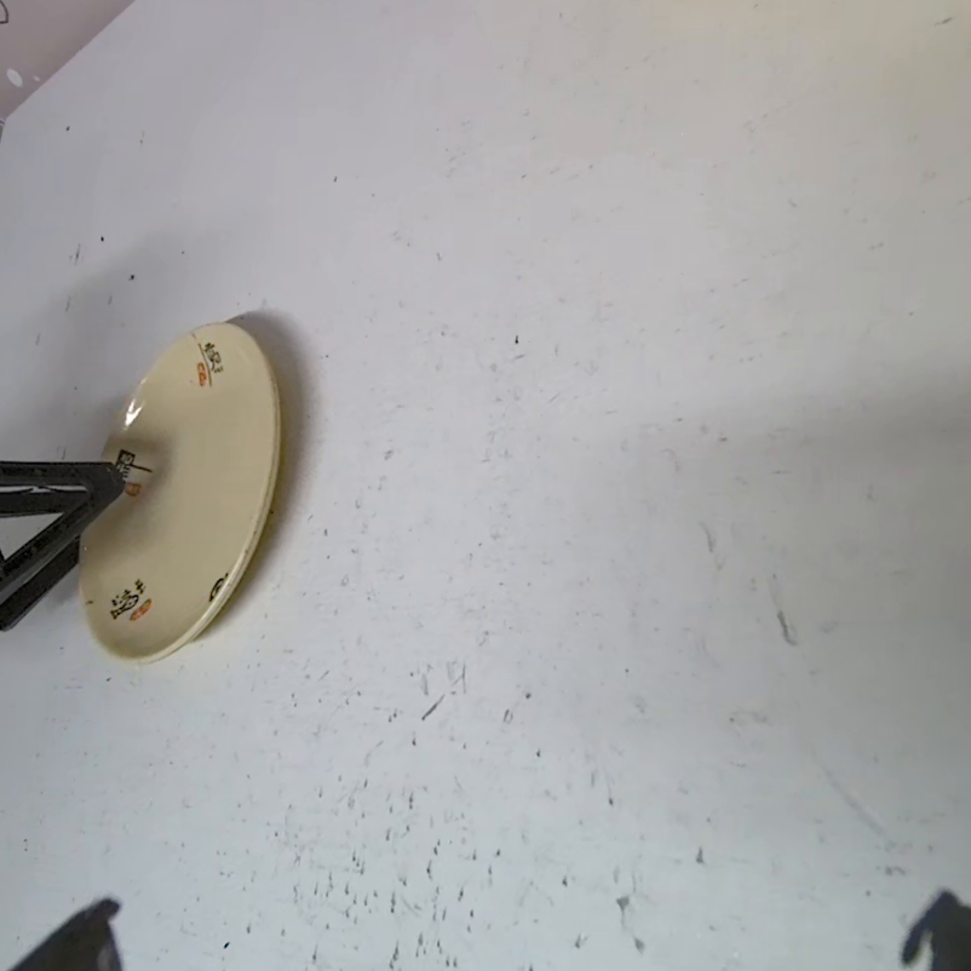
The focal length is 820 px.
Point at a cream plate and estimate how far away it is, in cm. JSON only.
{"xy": [195, 437], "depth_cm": 40.9}
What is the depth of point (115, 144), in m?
0.581
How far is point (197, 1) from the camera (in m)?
0.560
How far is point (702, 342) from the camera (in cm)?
24.8
